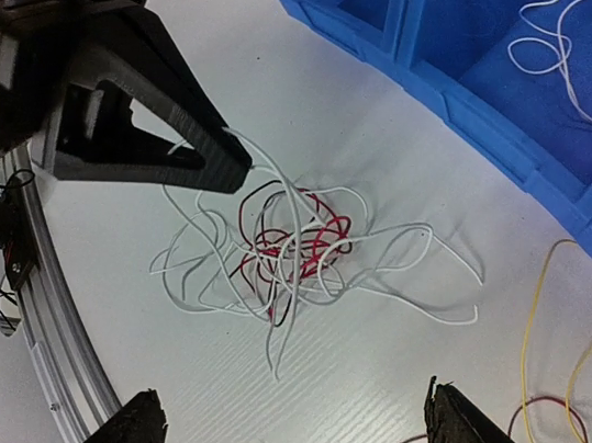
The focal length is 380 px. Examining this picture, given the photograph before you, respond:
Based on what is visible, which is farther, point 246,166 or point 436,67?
point 436,67

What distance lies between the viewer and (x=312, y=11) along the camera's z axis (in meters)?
0.272

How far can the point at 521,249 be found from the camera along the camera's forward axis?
0.212m

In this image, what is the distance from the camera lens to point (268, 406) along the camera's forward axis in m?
0.250

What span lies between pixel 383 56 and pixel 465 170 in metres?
0.095

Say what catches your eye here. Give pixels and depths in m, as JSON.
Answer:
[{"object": "table", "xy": [291, 402], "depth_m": 0.244}]

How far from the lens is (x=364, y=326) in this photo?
0.240m

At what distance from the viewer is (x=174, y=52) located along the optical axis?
0.424 ft

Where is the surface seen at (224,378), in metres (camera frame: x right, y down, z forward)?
(-0.055, 0.121, 0.269)

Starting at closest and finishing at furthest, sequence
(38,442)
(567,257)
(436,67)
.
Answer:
(567,257) < (436,67) < (38,442)

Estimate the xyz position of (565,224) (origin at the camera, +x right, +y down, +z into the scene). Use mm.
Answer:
(154, 1, 179)

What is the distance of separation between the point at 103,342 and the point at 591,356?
407 mm

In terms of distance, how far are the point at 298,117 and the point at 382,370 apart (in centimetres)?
20.8

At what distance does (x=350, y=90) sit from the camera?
29.7 centimetres

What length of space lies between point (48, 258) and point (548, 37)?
0.573 m

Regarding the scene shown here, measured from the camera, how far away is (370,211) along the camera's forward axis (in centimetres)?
26.2

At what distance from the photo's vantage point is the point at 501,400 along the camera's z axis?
191 millimetres

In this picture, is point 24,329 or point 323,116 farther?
point 24,329
